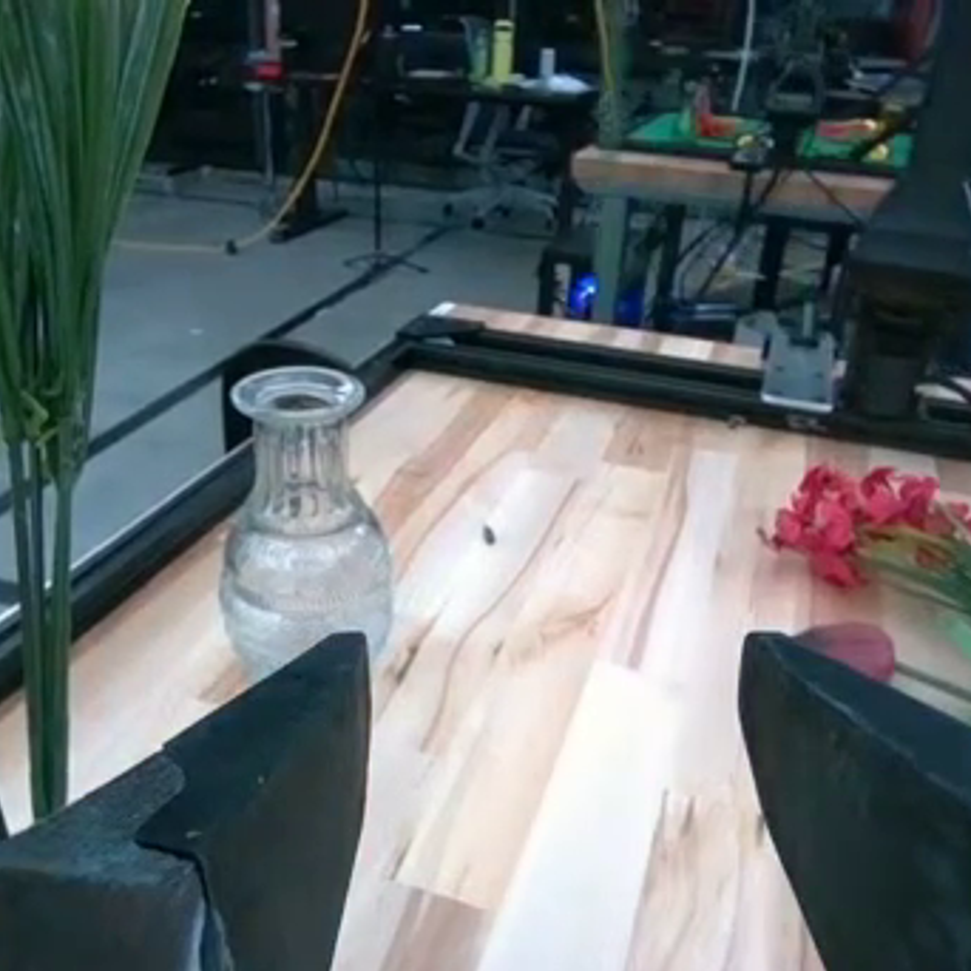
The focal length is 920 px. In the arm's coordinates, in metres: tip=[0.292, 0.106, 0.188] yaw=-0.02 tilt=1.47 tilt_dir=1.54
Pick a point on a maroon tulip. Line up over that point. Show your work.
Maroon tulip: at (850, 634)
Where the gripper would land: below the picture
Gap right in the picture ≈ 0.177 m
Gap up in the picture ≈ 0.272 m
Picture right, in the arm's axes = (cos(yaw), sin(yaw)) = (cos(-0.02), sin(-0.02)) = (1.000, -0.020)
Picture up, in the arm's axes = (-sin(yaw), cos(yaw)) = (0.020, 1.000)
Move = gap right × picture right + gap up × picture up = 0.177 × (1.000, -0.020) + 0.272 × (0.020, 1.000) = (0.182, 0.268) m
Target = tip + move = (0.292, 0.106) + (0.182, 0.268) = (0.474, 0.374) m
Length of the move = √(0.182² + 0.268²) = 0.324 m
Lined up before moving (within 0.02 m)? 0.324 ≥ 0.02, so no
